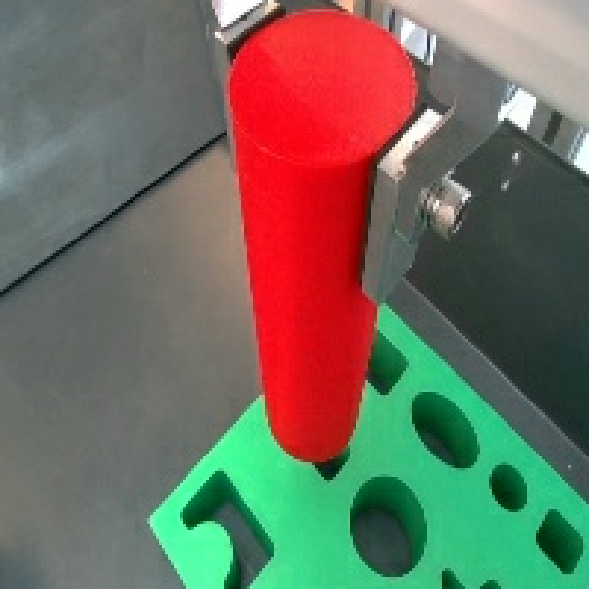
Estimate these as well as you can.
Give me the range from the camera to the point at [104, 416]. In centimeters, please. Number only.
40.4

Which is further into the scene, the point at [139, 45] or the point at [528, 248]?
point at [139, 45]

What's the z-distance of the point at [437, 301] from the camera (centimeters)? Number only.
45.4

